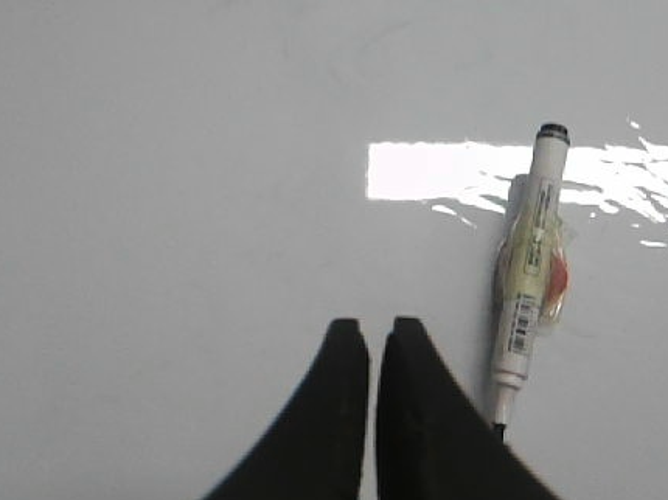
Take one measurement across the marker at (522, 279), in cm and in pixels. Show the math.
True size ≈ 1.9 cm
Endpoints: (501, 275), (546, 284)
Apparent size = √((546 - 501)² + (284 - 275)²) = 46 px
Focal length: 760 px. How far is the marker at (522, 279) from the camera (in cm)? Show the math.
Depth = focal length × true size / apparent size = 760 × 1.9 / 46 = 31.4 cm
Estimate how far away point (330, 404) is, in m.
0.086
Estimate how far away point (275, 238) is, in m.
0.338
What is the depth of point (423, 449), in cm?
7.8
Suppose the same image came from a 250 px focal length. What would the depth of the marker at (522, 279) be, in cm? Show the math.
Depth = focal length × true size / apparent size = 250 × 1.9 / 46 = 10.3 cm
